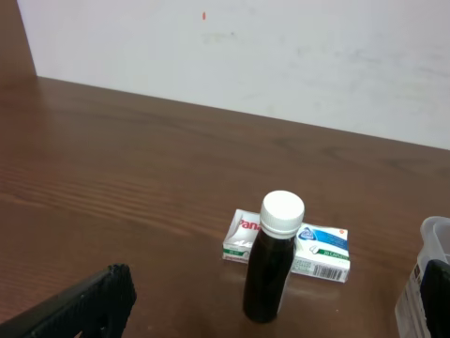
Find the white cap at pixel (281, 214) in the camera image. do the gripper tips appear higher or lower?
In the camera image, the gripper tips appear lower than the white cap at pixel (281, 214).

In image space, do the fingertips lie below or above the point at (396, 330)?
The fingertips appear above the point at (396, 330) in the image.

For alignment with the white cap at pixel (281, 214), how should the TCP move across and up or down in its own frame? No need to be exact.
It's 1 centimeter to the right and 4 centimeters down in the gripper's frame.

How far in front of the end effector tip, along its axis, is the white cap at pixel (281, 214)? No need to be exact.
It's 10 centimeters.

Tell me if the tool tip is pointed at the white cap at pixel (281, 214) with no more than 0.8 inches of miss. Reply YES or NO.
NO

